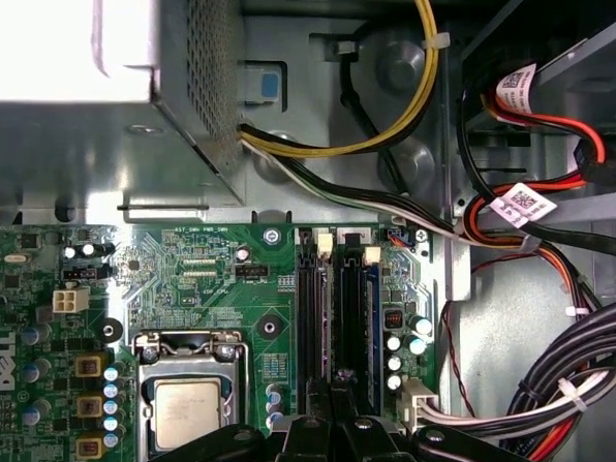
> The green motherboard near <203, 277> is how far from the camera?
19.3 centimetres
> Estimate how far from the lens the CPU socket near <187, 413> is.
18.4 centimetres
> How far is the point at <377, 367> from me, looking through this camera?
18.2 centimetres
> What distance separates the green motherboard near <203, 277> from the point at <237, 229>?
2.8 centimetres
> Find the depth of the point at <237, 229>.
19.6 centimetres
> If you measured straight from the CPU socket near <187, 413> to the point at <130, 130> with a ruler, what would you get?
15.6 centimetres
> The point at <478, 175> from the point at <77, 332>, distance?
18.5 centimetres
